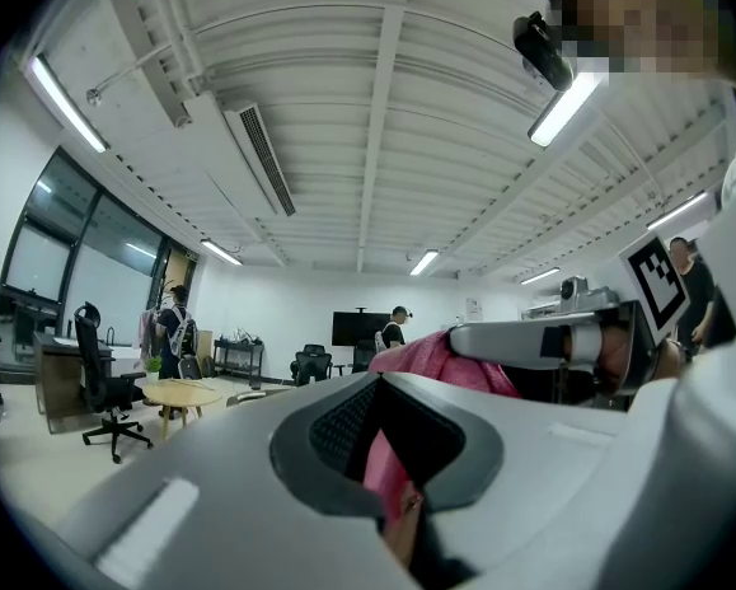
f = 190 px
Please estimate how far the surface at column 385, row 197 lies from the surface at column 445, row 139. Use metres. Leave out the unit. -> 0.99
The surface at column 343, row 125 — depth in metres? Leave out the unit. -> 1.32
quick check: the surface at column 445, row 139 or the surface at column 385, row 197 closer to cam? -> surface at column 445, row 139
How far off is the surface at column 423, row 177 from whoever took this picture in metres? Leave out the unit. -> 1.84
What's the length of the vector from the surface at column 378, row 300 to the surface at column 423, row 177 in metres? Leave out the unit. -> 2.69
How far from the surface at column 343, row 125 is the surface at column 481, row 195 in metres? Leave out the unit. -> 1.81
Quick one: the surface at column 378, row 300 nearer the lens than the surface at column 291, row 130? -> no
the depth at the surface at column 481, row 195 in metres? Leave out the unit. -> 1.98
